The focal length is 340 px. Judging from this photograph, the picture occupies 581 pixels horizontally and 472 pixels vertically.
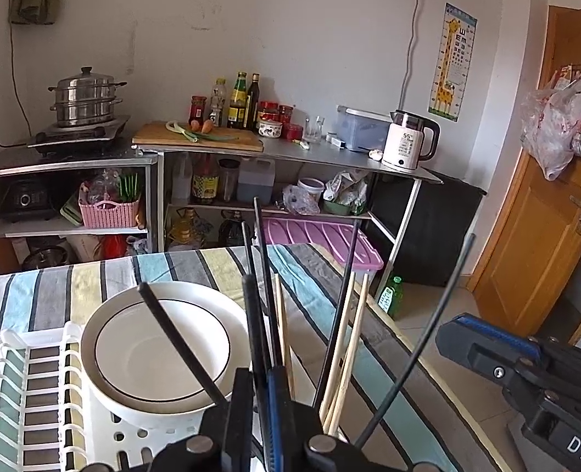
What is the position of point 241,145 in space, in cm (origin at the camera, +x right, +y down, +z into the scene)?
(-15.8, -30.4, 109.6)

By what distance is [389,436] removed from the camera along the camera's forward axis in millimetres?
295

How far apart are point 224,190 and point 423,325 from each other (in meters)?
1.199

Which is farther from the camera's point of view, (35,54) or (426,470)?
(35,54)

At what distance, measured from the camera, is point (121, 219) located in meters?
1.078

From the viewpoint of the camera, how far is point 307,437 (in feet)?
0.252

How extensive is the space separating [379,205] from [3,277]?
1.606m

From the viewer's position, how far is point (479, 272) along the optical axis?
1970 millimetres

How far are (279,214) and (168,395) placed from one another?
140.2cm

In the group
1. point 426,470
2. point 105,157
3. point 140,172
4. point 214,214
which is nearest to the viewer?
point 426,470

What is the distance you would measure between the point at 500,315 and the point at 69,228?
6.847 ft

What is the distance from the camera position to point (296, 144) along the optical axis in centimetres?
136.2

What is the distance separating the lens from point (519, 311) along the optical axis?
1.393m

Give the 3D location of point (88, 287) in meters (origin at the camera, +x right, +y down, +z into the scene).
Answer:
(-0.274, 0.063, 0.398)

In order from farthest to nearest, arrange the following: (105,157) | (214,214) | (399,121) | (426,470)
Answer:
1. (214,214)
2. (399,121)
3. (105,157)
4. (426,470)

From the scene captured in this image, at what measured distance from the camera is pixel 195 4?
1183 mm

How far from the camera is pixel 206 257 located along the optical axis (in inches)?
20.42

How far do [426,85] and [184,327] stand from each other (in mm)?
1807

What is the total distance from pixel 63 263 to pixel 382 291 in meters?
1.431

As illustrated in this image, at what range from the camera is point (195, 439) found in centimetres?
7.1

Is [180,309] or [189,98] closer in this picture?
[180,309]

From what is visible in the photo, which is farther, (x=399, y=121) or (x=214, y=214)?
(x=214, y=214)

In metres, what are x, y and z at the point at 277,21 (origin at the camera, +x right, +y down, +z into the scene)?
(-0.034, -0.978, 1.305)
